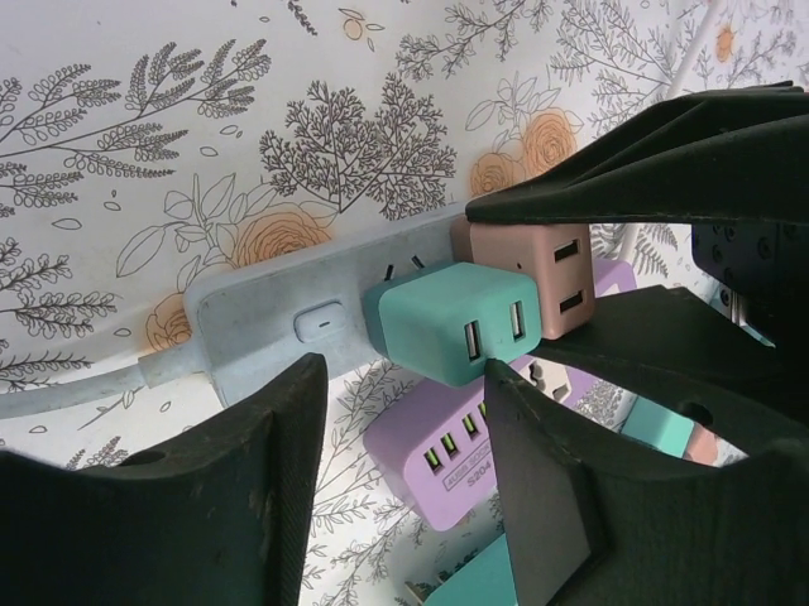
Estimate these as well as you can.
- Does the teal plug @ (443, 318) sit sideways between the grey power strip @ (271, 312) and the image's right edge?
- yes
- Between the teal plug and the grey power strip, which has the smaller pixel column number, counting from the image's left edge: the teal plug or the grey power strip?
- the grey power strip
